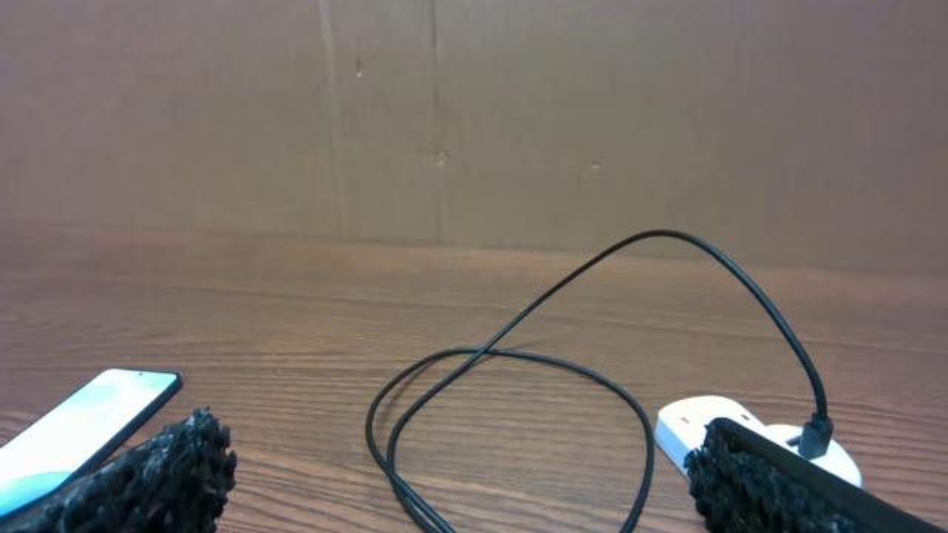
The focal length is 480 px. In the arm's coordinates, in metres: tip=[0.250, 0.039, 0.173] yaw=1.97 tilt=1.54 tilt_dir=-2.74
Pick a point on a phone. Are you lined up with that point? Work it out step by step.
Phone: at (74, 437)
Going straight down, the gripper lands: below the picture
Error right in the picture ≈ -0.290 m
Error up in the picture ≈ 0.182 m
Picture right, in the arm's axes = (cos(yaw), sin(yaw)) = (cos(1.97), sin(1.97)) = (-0.389, 0.921)
Picture up, in the arm's axes = (-sin(yaw), cos(yaw)) = (-0.921, -0.389)
Move = error right × picture right + error up × picture up = -0.290 × (-0.389, 0.921) + 0.182 × (-0.921, -0.389) = (-0.055, -0.338) m
Target = tip + move = (0.250, 0.039) + (-0.055, -0.338) = (0.195, -0.299) m
Length of the move = √((-0.055)² + (-0.338)²) = 0.342 m
Lined up (within 0.02 m)? 0.342 ≥ 0.02, so no
